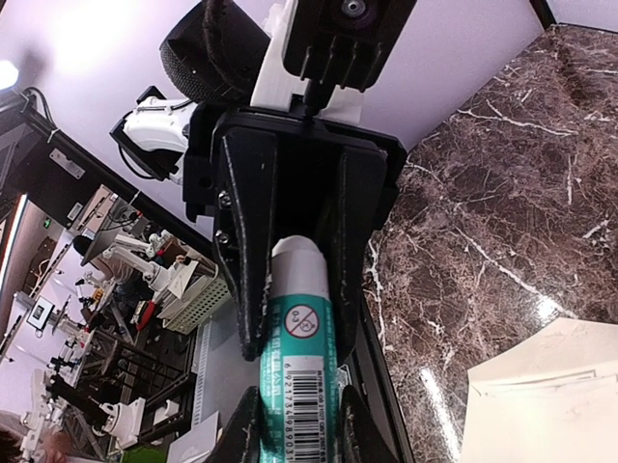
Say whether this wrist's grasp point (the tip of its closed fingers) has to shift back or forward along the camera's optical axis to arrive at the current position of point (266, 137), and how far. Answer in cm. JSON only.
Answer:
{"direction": "forward", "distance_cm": 2.8}

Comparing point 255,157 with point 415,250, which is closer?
point 255,157

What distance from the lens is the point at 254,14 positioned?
1.713ft

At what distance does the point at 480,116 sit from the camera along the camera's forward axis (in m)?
0.542

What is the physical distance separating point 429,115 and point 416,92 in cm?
6.0

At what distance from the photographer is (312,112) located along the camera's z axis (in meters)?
0.137

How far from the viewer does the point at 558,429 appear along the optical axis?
0.202 meters

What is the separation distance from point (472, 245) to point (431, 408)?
22.3 cm

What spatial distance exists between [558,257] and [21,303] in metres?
3.783

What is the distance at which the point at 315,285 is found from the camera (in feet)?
0.324

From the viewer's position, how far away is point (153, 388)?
2.604 metres

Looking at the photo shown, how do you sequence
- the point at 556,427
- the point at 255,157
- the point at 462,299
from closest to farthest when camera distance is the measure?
the point at 255,157
the point at 556,427
the point at 462,299

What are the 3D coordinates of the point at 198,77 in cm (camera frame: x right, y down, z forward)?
(-6.2, -9.4, 18.0)

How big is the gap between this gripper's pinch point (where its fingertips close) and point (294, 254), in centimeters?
4.7

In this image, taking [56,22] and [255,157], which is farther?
[56,22]

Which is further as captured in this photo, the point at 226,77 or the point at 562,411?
the point at 562,411

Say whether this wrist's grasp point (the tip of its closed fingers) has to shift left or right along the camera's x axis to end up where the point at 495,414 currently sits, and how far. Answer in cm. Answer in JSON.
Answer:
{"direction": "right", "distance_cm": 19.8}

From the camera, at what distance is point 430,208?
519mm

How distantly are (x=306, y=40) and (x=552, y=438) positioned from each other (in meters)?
0.358

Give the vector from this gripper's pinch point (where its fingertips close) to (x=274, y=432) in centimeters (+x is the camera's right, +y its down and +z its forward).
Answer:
(-0.7, 0.0, -1.9)

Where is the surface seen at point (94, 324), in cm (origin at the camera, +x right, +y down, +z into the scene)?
(-210.2, 94.5, 284.7)

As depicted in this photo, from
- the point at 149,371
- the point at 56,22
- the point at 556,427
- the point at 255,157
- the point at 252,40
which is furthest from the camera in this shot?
the point at 149,371

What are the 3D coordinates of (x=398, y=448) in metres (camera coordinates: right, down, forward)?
(0.115, 0.252, 0.318)

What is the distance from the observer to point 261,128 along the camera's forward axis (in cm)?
12.4

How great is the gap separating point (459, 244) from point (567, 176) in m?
0.187

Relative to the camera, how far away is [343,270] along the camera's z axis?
0.103m
